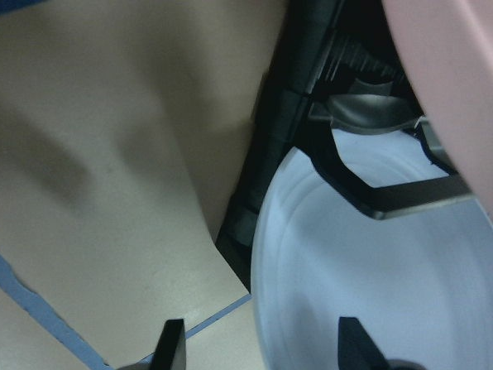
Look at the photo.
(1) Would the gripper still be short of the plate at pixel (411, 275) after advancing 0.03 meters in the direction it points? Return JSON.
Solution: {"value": true}
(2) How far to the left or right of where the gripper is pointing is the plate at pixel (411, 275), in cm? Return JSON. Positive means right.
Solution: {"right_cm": 9.4}
